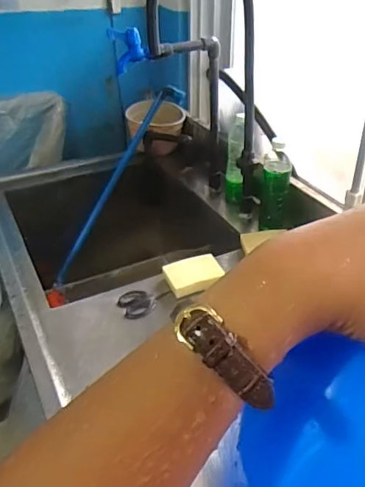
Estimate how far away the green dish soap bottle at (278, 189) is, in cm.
98.4
